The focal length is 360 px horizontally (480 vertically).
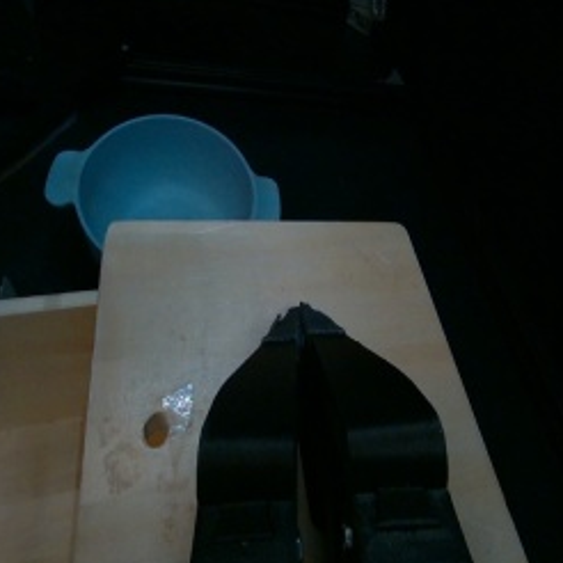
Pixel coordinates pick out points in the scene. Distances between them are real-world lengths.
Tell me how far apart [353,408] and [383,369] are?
1.7 centimetres

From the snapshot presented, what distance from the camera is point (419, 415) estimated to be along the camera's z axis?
75 millimetres

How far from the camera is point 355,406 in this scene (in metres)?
0.080

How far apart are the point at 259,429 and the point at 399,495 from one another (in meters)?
0.030

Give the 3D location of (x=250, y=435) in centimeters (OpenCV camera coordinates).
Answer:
(-0.6, 2.4, 7.4)

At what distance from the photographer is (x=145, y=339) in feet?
0.413

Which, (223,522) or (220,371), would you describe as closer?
(223,522)

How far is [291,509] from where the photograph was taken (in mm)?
71

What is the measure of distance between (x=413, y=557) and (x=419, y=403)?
0.023m

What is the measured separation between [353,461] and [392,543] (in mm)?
13

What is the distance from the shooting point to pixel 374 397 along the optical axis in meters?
0.083

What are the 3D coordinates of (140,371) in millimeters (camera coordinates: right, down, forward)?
(-47, 23, 121)

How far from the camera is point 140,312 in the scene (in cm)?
13.0

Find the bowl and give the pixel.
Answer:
(168, 181)

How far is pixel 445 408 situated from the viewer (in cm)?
13.8

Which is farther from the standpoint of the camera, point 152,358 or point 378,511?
point 152,358

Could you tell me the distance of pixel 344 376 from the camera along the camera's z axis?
92 mm
